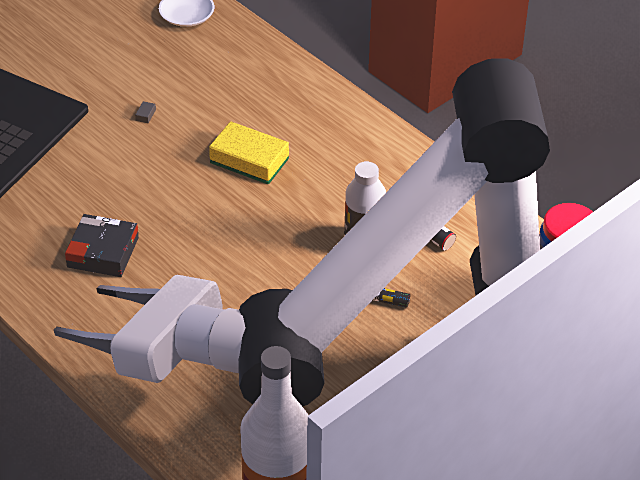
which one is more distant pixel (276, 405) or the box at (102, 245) The box at (102, 245)
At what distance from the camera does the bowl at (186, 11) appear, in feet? 8.3 ft
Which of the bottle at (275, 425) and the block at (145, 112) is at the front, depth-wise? The bottle
